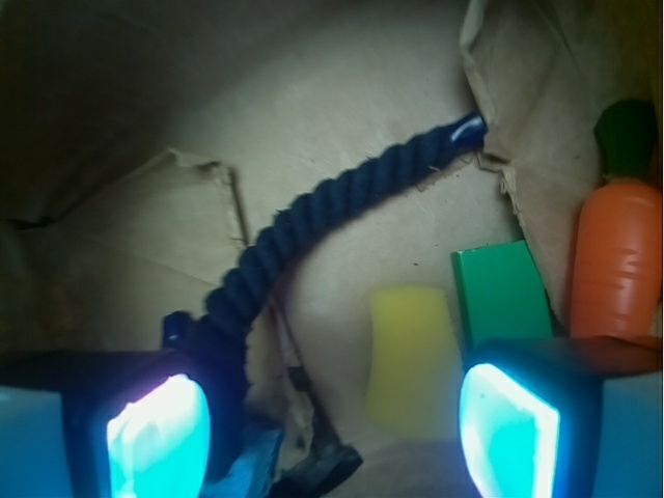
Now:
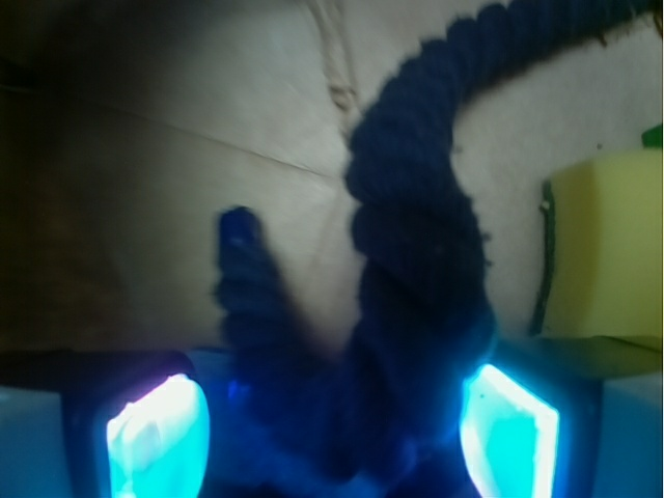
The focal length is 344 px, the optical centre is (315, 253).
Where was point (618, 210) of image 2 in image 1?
[388, 325]
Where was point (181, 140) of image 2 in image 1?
[142, 264]
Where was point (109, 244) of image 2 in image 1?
[99, 331]
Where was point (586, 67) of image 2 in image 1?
[406, 208]
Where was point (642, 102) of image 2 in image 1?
[451, 229]
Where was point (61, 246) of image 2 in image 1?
[69, 334]
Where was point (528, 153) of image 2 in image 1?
[363, 271]
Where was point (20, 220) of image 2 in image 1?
[42, 322]
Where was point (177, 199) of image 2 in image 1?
[141, 302]
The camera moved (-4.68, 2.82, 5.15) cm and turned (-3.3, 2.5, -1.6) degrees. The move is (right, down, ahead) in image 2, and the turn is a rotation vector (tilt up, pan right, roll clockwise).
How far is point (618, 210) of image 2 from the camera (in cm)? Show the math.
In image 1: (388, 325)
Lens distortion: too large to triangulate
Depth by eye ~ 6.9 cm
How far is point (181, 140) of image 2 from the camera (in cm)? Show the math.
In image 1: (142, 264)
Lens distortion: small
Without the rotation = (142, 264) rotated by (3.3, -2.5, 1.6) degrees = (123, 239)
Parallax in y = 239 - 140 = 99 px
Pixels from centre = 239 - 253 = -14 px
Depth = (focal length * move down - pixels from centre * move ahead) / parallax = (344 * 2.82 - (-14) * 5.15) / 99 = (970.08 - (-72.1)) / 99 = 1042.18 / 99 = 10.5 cm
